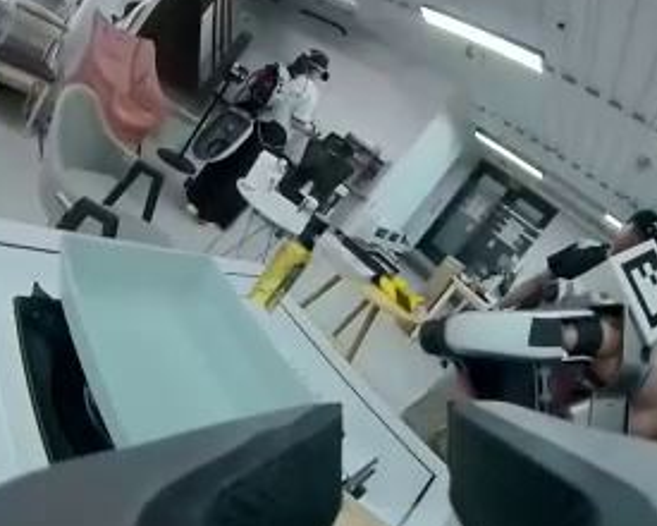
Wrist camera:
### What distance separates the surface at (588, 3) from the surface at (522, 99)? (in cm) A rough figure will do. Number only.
200

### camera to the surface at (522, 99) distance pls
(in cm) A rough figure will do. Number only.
356

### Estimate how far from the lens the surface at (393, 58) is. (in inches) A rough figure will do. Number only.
173

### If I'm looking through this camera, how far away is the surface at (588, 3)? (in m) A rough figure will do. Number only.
1.64

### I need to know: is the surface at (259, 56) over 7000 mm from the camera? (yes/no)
No

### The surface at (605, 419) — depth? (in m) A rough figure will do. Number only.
0.19

